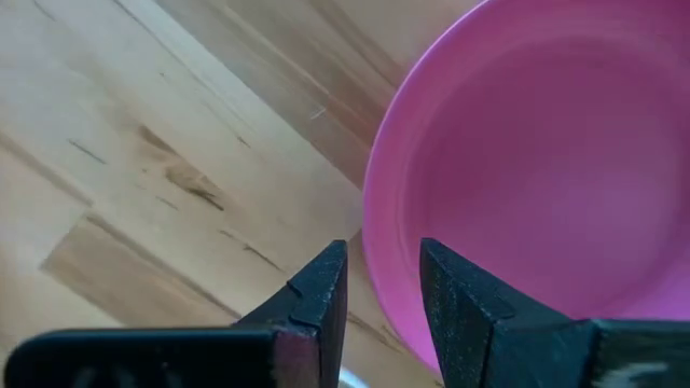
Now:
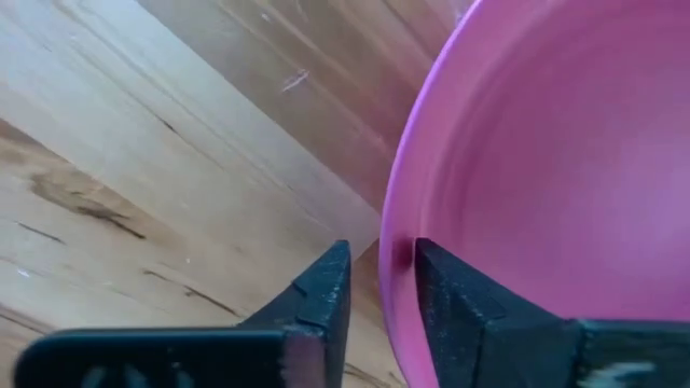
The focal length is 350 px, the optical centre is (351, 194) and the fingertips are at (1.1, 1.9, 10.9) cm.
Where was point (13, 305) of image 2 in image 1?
[152, 250]
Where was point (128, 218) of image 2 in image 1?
[215, 196]
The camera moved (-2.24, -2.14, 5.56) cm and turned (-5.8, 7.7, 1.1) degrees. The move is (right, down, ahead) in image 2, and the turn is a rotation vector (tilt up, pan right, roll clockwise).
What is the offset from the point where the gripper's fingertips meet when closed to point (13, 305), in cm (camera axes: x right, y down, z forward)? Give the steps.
Same point in image 1: (152, 250)
Lens distortion: small
With the camera's turn undone = (152, 250) rotated by (5.8, -7.7, -1.1) degrees = (88, 222)
Parallax in y = 222 - 305 = -83 px
Pixels from centre = 222 - 194 = 28 px
Depth = (focal length * move down - pixels from centre * move ahead) / parallax = (350 * (-2.14) - 28 * 5.56) / (-83) = (-749 - 155.68) / (-83) = -904.68 / (-83) = 10.9 cm
Right of the camera ≈ -10.7 cm
Down from the camera ≈ 3.5 cm
From the fingertips = (right, down, depth) - fingertips = (-10.7, 3.5, 10.9) - (1.1, 1.9, 10.9) = (-11.8, 1.6, 0.0) cm
Between the fingers? no
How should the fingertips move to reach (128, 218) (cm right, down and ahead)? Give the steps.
Same point in image 1: (215, 196)
Lens distortion: small
With the camera's turn undone = (215, 196) rotated by (5.8, -7.7, -1.1) degrees = (156, 163)
Parallax in y = 163 - 218 = -55 px
Pixels from centre = 163 - 194 = -31 px
Depth = (focal length * move down - pixels from centre * move ahead) / parallax = (350 * (-2.14) - (-31) * 5.56) / (-55) = (-749 - (-172.36)) / (-55) = -576.64 / (-55) = 10.5 cm
Right of the camera = (x - centre x) * depth / focal length = (128 - 351) * 10.5 / 350 = -6.7 cm
Down from the camera = (y - centre y) * depth / focal length = (218 - 194) * 10.5 / 350 = 0.7 cm
From the fingertips = (right, down, depth) - fingertips = (-6.7, 0.7, 10.5) - (1.1, 1.9, 10.9) = (-7.8, -1.2, -0.4) cm
Between the fingers? no
